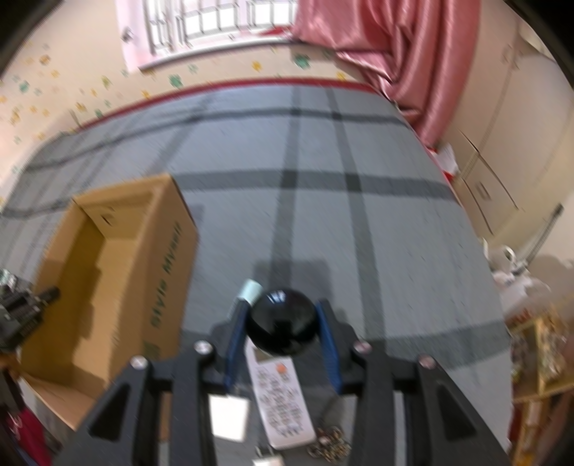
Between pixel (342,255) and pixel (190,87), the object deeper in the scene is pixel (190,87).
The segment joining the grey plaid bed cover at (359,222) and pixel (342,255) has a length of 7 cm.
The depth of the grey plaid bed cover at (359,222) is 32 cm.
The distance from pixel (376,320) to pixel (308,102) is 63 cm.
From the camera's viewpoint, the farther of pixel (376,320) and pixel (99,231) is pixel (99,231).
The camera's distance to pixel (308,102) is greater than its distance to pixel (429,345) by 35 cm.
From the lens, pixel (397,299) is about 25 cm away.
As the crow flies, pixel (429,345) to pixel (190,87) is 142 cm.
